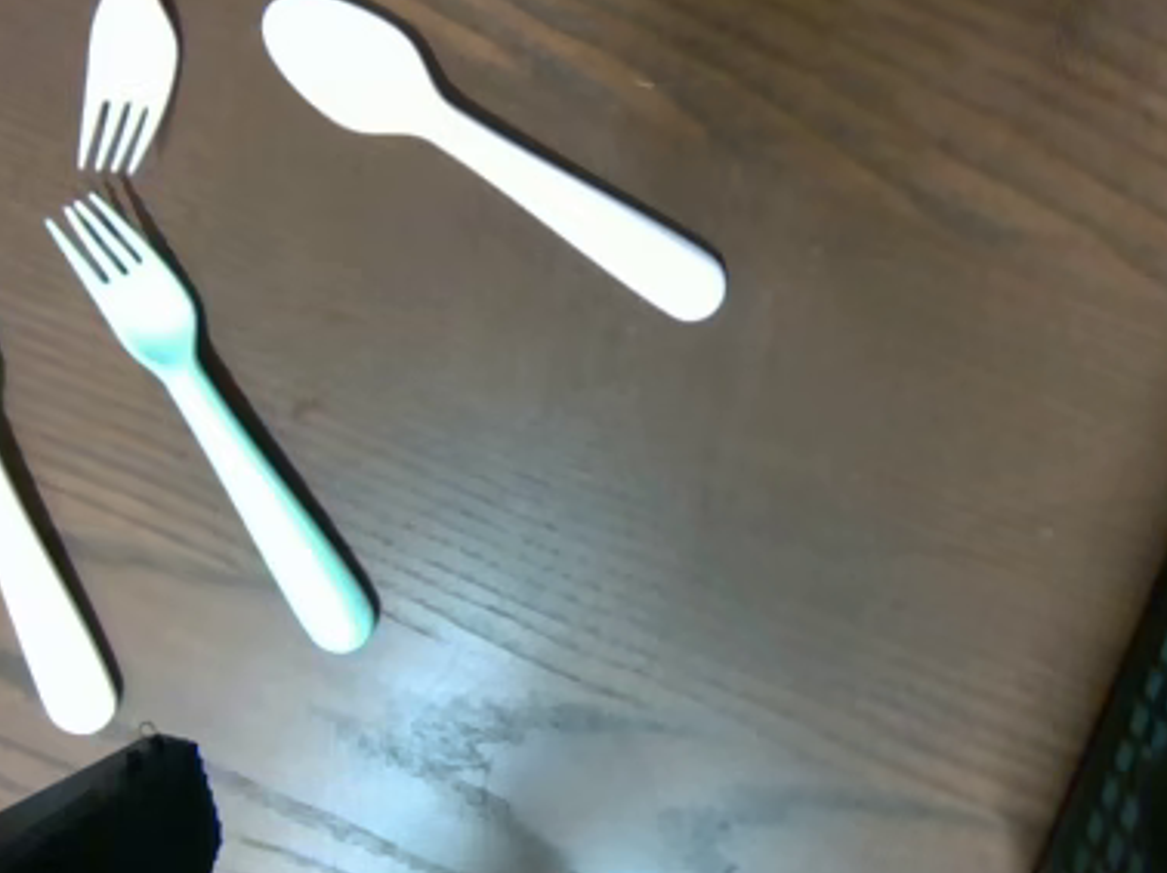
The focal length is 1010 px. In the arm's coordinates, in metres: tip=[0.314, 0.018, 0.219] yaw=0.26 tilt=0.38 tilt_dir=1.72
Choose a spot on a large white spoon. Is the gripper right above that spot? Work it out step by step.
Large white spoon: pixel (344, 53)
Going straight down, the gripper lands at: (629, 492)
Error right in the image ≈ -0.089 m
Error up in the image ≈ 0.135 m
Image right, in the arm's axes = (cos(yaw), sin(yaw)) = (cos(0.26), sin(0.26)) = (0.966, 0.257)
Image up, in the arm's axes = (-sin(yaw), cos(yaw)) = (-0.257, 0.966)
Move = error right × image right + error up × image up = -0.089 × (0.966, 0.257) + 0.135 × (-0.257, 0.966) = (-0.121, 0.108) m
New position = tip + move = (0.314, 0.018) + (-0.121, 0.108) = (0.193, 0.126) m
Distance to move = √((-0.121)² + 0.108²) = 0.162 m
Lined up (within 0.02 m)? 0.162 ≥ 0.02, so no
